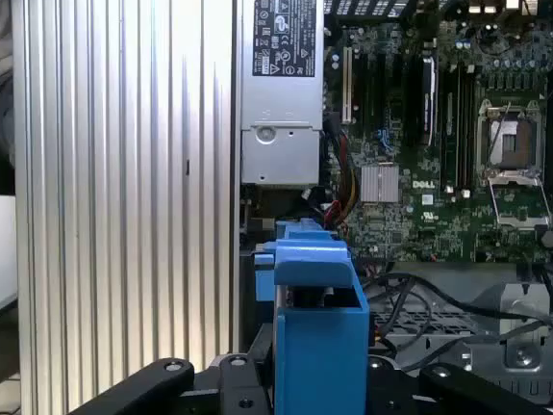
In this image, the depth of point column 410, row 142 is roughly 0.448 metres.
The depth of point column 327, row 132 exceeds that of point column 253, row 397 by 0.311 metres.
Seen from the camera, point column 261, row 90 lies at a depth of 0.306 metres.
